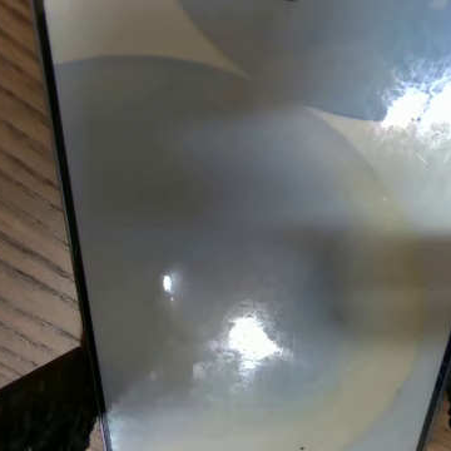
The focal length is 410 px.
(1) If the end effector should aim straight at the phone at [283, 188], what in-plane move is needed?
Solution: Right by 0.001 meters, then up by 0.046 meters
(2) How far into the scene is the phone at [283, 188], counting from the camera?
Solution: Approximately 0.074 meters
